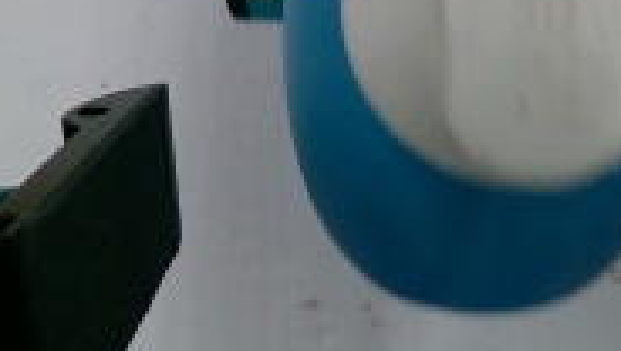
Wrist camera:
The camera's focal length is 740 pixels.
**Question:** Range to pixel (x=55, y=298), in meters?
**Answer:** Around 0.077 meters

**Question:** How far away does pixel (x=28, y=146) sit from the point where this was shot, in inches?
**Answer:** Around 13.2 inches

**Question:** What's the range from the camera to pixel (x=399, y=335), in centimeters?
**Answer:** Around 30.5 centimeters

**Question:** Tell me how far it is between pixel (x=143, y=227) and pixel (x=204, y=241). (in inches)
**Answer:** Around 8.8 inches

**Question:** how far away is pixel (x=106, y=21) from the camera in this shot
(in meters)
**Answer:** Around 0.328 meters

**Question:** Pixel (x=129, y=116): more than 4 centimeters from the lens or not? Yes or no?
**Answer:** Yes

